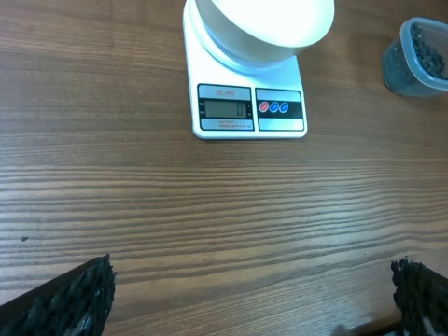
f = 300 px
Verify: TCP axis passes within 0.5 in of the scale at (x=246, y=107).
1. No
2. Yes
1

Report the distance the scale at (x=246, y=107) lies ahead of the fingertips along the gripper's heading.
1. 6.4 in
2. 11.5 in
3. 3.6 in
2

